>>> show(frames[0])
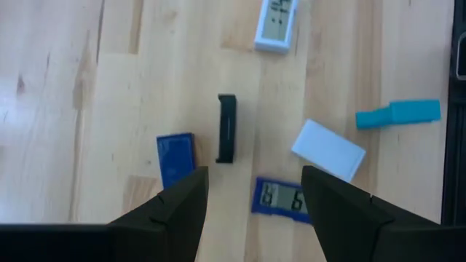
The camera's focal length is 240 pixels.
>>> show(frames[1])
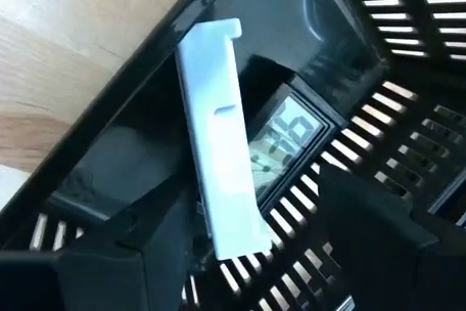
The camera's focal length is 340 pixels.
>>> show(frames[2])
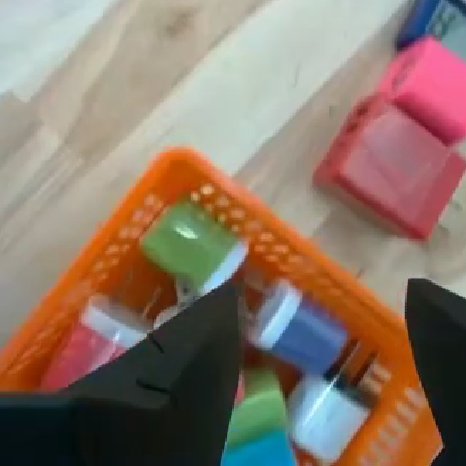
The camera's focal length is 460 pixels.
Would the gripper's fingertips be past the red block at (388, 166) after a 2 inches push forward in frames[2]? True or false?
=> false
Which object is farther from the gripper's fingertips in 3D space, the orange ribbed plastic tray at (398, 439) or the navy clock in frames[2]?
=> navy clock
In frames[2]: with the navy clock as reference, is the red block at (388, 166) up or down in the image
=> down
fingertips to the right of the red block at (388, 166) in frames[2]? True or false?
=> false
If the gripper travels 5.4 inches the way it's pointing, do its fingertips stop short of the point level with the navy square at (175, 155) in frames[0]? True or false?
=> false
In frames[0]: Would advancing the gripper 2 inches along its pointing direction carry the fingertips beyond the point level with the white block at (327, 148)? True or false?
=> false
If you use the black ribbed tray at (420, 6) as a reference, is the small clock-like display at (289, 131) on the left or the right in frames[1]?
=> left
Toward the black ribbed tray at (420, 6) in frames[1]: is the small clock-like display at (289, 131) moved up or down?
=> up
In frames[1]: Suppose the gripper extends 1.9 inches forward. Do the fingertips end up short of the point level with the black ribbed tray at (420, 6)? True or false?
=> false
